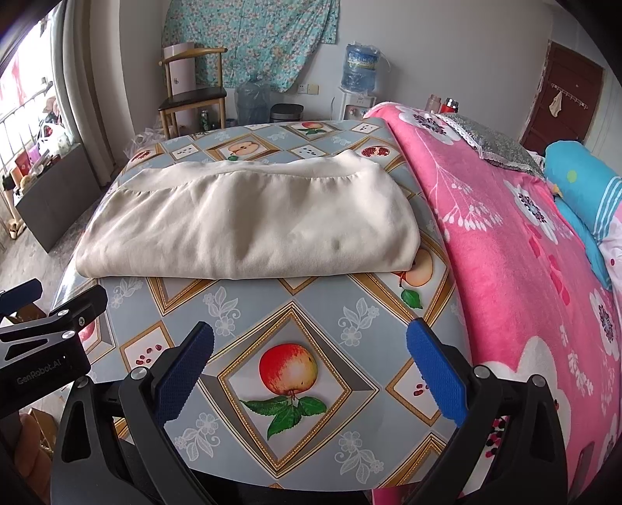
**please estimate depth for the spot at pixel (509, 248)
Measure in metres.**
It's about 0.304 metres away.

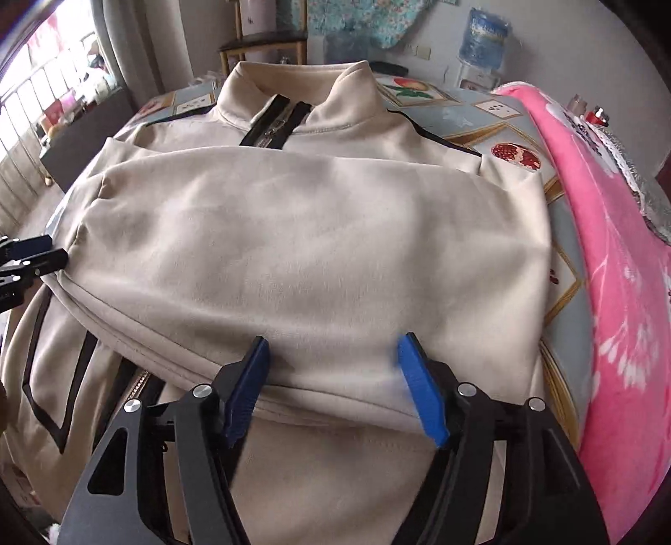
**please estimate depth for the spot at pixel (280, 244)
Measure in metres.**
It's about 0.144 metres away.

